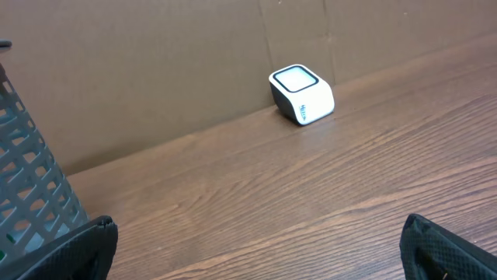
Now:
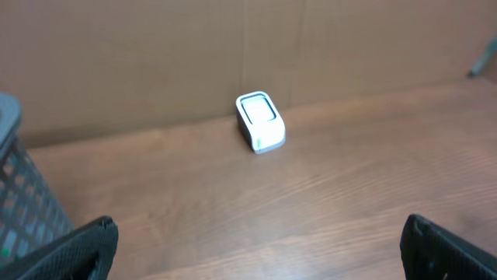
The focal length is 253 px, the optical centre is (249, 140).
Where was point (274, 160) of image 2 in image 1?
[327, 128]
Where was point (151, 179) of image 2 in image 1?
[183, 173]
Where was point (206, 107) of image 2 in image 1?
[239, 99]
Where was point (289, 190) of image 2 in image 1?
[354, 150]
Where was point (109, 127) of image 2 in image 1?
[144, 138]
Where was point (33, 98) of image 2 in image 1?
[72, 113]
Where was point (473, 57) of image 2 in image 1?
out of view
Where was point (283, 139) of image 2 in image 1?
[333, 106]
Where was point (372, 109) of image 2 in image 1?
[443, 60]
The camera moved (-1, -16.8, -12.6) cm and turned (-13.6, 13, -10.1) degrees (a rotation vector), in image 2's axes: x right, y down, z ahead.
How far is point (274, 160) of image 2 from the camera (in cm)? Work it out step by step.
In image 1: (327, 128)
Lens distortion: small
Without the rotation = (327, 128) rotated by (13.6, -13, 10.1) degrees = (275, 77)
Disparity in y = 77 - 160 = -83 px
Pixels from centre = 77 - 140 = -63 px
Depth = (focal length * move down - pixels from centre * move ahead) / disparity = (253 * (-16.8) - (-63) * (-12.6)) / (-83) = (-4250.4 - 793.8) / (-83) = -5044.2 / (-83) = 60.8 cm
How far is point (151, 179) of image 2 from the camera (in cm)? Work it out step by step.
In image 1: (183, 173)
Lens distortion: small
Without the rotation = (183, 173) rotated by (13.6, -13, 10.1) degrees = (117, 94)
Disparity in y = 94 - 179 = -85 px
Pixels from centre = 94 - 140 = -46 px
Depth = (focal length * move down - pixels from centre * move ahead) / disparity = (253 * (-16.8) - (-46) * (-12.6)) / (-85) = (-4250.4 - 579.6) / (-85) = -4830 / (-85) = 56.8 cm
